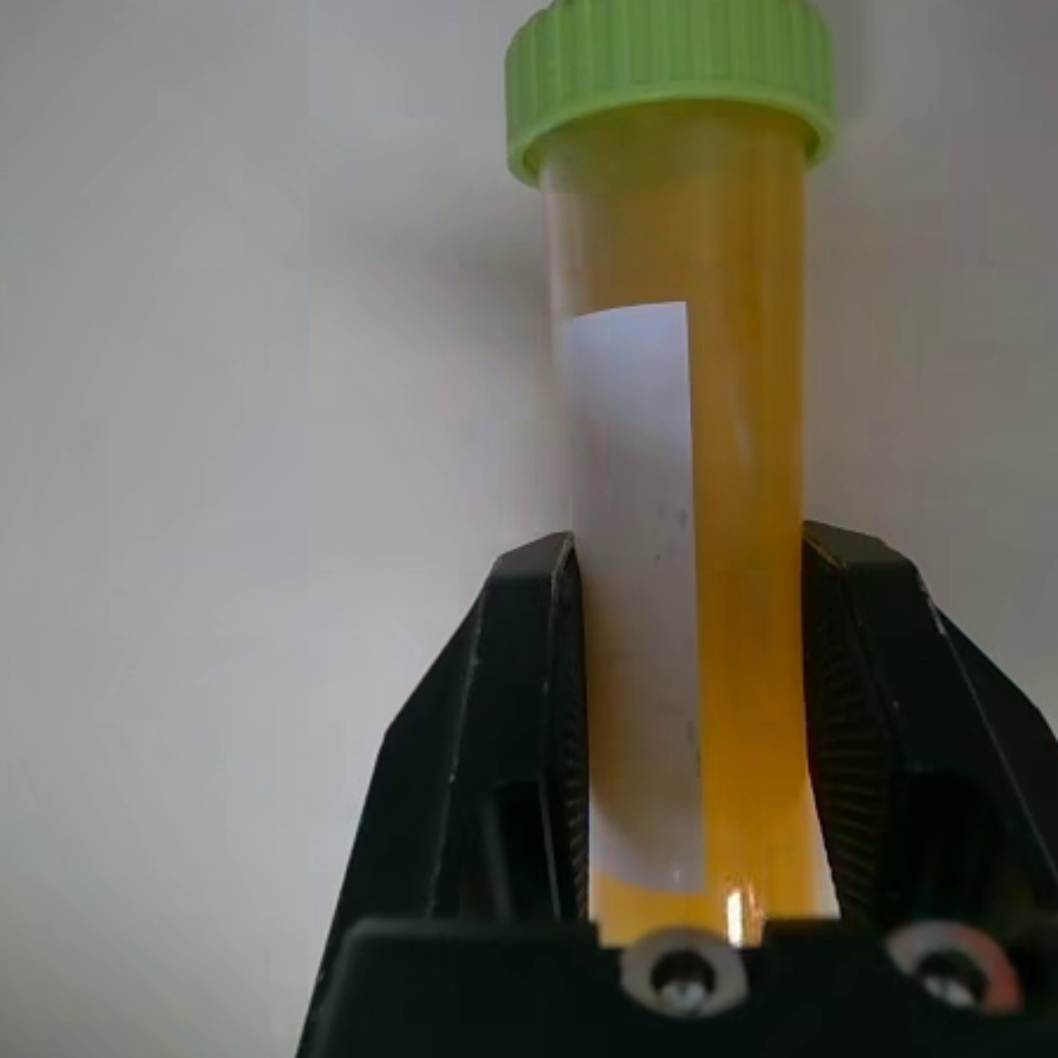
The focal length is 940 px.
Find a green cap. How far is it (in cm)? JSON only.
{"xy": [696, 36], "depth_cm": 7.6}
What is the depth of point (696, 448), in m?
0.083
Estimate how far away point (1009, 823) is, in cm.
6.3
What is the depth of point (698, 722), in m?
0.087
